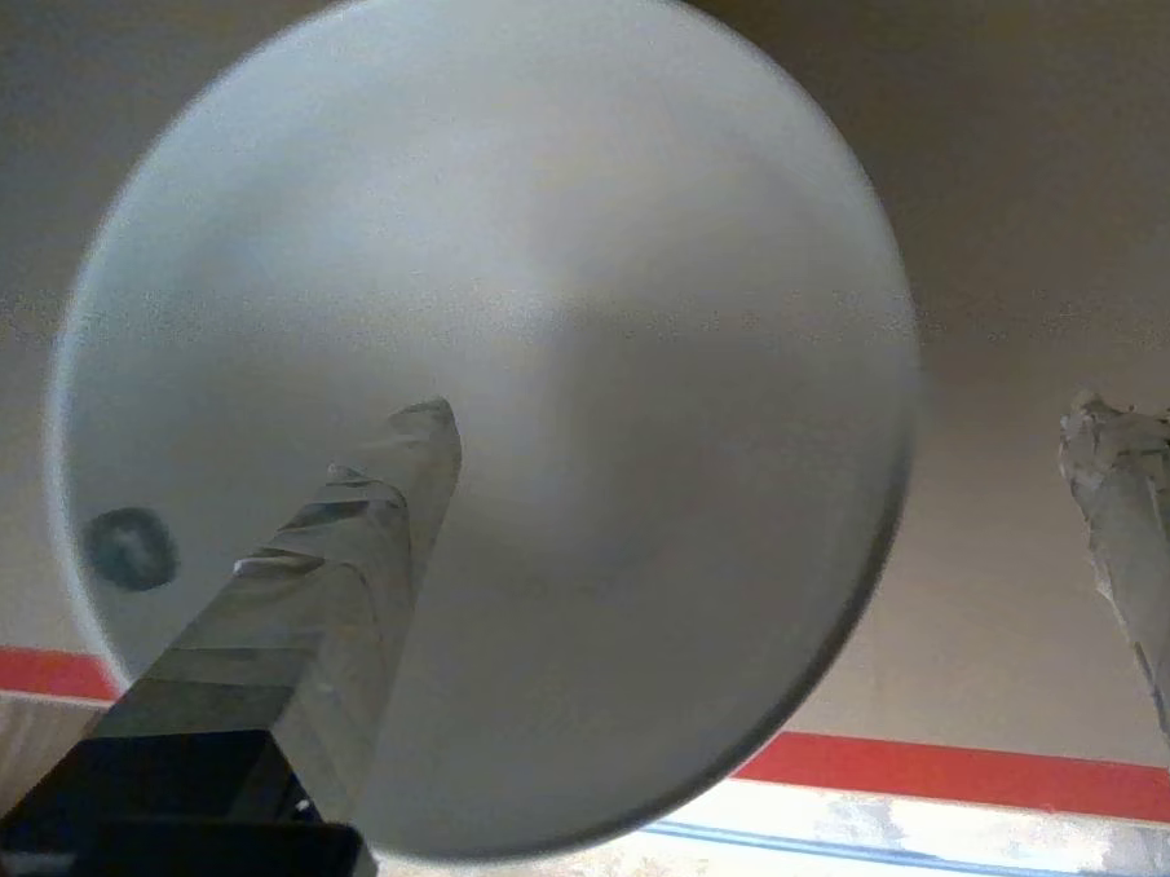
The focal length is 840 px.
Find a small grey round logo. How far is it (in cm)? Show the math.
Pixel: (126, 538)
Edges: (118, 510), (141, 589)
Span in pixels = sqrt((141 - 118)^2 + (589 - 510)^2) = 82 px
Actual span: about 1.2 cm
Distance = focal length * actual span / span in pixels = 840 * 1.2 / 82 = 12.3 cm
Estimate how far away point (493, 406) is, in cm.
15.8
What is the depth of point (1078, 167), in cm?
16.9
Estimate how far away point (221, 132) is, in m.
0.129
